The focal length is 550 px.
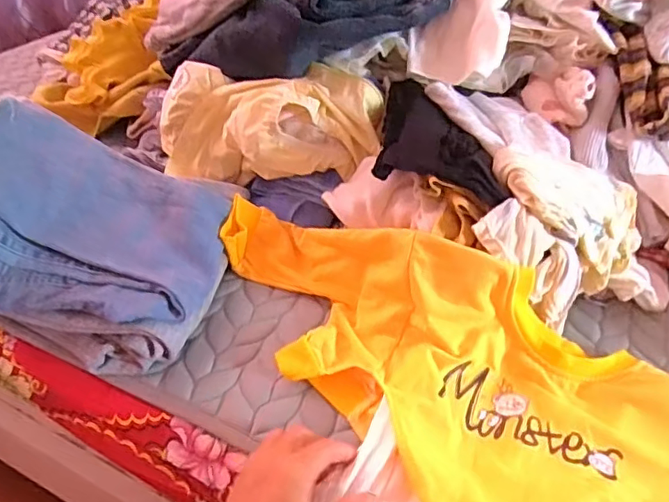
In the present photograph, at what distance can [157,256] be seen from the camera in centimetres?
54.7

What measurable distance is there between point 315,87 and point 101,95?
361 mm

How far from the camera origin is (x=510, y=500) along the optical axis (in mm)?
402

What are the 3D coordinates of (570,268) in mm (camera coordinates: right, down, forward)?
(219, 16, 512)

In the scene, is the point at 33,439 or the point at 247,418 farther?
the point at 33,439

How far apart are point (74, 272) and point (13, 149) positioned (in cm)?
13.3

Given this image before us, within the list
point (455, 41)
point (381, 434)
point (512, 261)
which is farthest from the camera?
point (455, 41)

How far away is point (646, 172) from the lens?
622 millimetres

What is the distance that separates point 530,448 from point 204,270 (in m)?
0.338

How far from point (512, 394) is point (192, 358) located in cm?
29.1

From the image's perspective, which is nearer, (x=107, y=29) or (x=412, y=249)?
(x=412, y=249)

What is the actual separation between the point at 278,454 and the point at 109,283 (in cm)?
23.3

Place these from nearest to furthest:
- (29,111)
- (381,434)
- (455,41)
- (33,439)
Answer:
(381,434), (29,111), (455,41), (33,439)

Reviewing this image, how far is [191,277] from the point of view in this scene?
534 millimetres

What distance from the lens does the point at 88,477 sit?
1.284 m

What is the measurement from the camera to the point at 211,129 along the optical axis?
641 millimetres

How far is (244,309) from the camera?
0.559 metres

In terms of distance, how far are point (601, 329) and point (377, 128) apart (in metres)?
0.314

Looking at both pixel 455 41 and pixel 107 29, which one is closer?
pixel 455 41

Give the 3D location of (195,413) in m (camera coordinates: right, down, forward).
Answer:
(-0.120, 0.141, 0.480)

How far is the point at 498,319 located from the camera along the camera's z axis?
0.505m

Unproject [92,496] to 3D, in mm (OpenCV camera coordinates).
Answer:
(-564, 572, 1287)

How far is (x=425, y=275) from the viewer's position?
49.5 centimetres
